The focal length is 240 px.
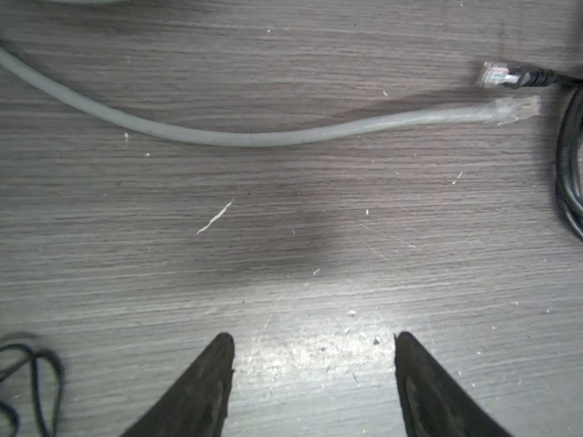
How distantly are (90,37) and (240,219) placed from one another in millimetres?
108

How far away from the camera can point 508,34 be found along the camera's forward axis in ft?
0.431

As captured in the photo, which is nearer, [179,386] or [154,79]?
[179,386]

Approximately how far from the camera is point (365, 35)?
0.128 metres

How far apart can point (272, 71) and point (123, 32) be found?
7.3 centimetres

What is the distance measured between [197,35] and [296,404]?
0.194m

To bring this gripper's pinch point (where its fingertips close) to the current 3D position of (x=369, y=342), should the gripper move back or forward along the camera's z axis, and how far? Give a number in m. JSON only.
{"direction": "forward", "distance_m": 0.048}

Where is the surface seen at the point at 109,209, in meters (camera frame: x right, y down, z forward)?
(-0.090, -0.004, 0.131)

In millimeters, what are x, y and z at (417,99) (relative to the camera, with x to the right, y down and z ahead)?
(72, -64, 132)

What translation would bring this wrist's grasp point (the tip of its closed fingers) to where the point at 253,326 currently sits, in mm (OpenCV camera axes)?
(-28, 8, 44)

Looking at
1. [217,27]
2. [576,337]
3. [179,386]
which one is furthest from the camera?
[576,337]

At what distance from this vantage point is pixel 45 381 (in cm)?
13.7

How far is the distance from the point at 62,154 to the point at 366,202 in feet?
0.508

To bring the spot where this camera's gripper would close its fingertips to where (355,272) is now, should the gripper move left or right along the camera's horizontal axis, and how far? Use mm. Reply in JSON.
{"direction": "right", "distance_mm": 30}

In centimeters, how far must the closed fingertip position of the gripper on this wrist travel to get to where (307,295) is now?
4.4

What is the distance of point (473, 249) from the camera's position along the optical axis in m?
0.141

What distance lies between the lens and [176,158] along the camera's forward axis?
0.130 m

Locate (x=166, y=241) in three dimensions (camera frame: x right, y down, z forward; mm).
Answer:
(-64, 11, 133)

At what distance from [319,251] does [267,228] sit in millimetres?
32

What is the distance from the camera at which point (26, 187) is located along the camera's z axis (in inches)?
5.04

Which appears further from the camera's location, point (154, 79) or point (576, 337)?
point (576, 337)

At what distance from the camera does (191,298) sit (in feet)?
0.448

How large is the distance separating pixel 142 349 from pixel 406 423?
129 millimetres

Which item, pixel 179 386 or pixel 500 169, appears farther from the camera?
pixel 500 169

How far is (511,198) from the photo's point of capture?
14.0cm

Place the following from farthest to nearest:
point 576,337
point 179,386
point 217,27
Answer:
1. point 576,337
2. point 217,27
3. point 179,386

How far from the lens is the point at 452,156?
0.136 metres
